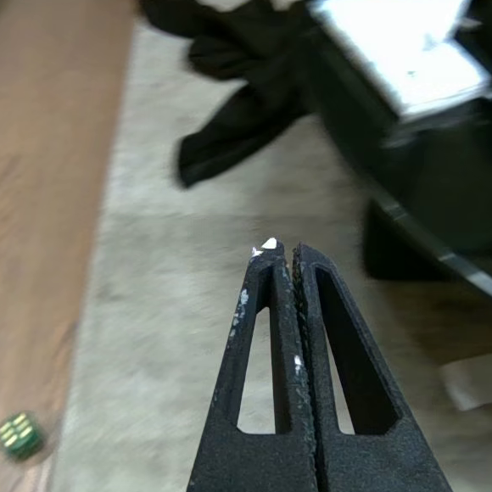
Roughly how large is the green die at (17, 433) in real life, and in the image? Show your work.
Real span ≈ 6.2 cm
Opposite edges: (6, 418), (33, 455)
Apparent span = √((33 - 6)² + (455 - 418)²) = 46 px
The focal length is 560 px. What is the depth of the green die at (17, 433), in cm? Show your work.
Distance = focal length · real span / apparent span = 560 · 6.2 / 46 = 75.5 cm
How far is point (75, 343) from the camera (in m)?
0.881
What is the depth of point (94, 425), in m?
0.805
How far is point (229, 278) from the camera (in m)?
0.957
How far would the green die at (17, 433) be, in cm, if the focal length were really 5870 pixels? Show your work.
Distance = focal length · real span / apparent span = 5870 · 6.2 / 46 = 791.2 cm
